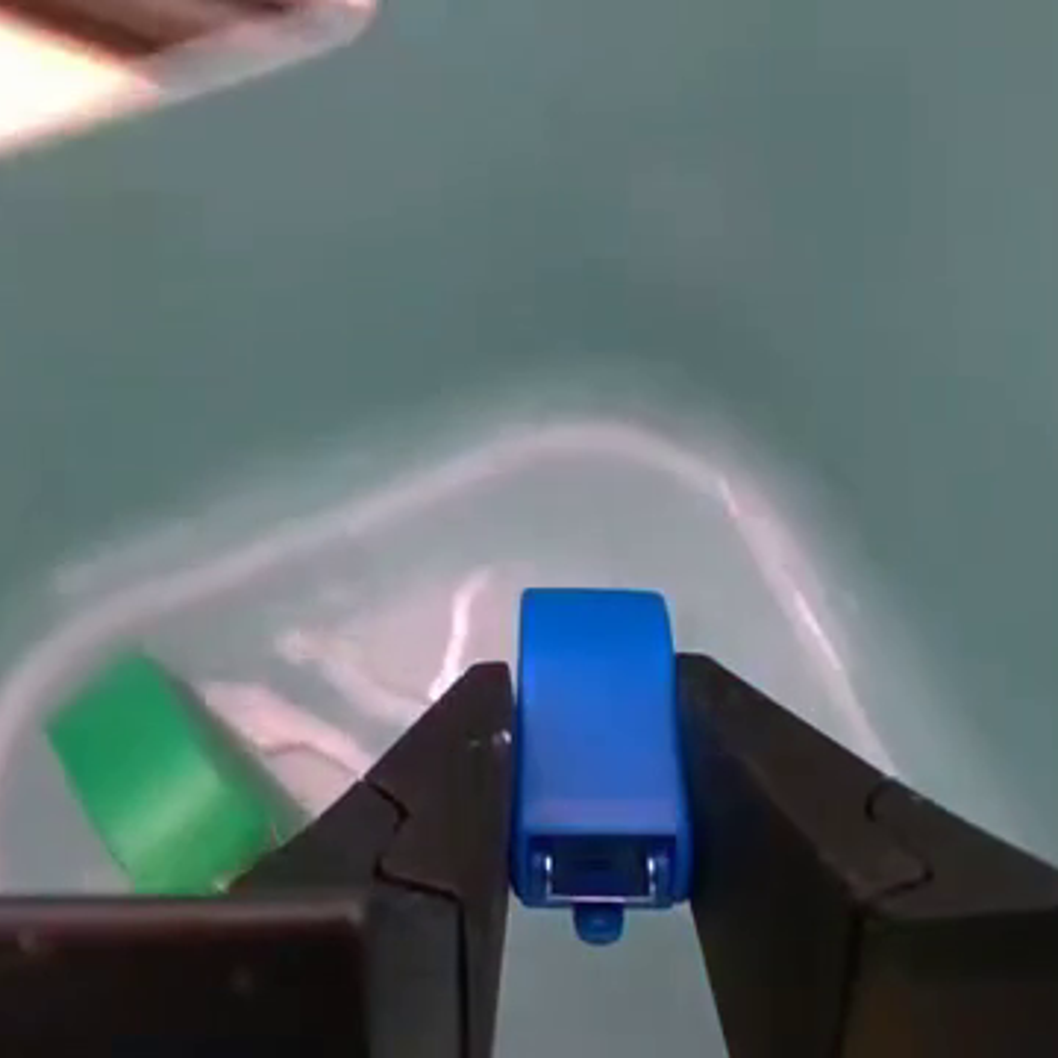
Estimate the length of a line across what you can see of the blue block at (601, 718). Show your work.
Real size ≈ 3.7 cm
Opposite edges: (601, 589), (601, 941)
Size in pixels = 941 - 589 = 352 px
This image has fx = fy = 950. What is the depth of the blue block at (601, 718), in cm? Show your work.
Distance from the camera = focal length × real size / size in pixels = 950 × 3.7 / 352 = 10.0 cm
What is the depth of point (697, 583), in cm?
16.1
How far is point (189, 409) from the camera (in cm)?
17.6
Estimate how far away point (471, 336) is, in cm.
18.0
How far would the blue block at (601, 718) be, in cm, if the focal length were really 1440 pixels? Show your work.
Distance from the camera = focal length × real size / size in pixels = 1440 × 3.7 / 352 = 15.1 cm
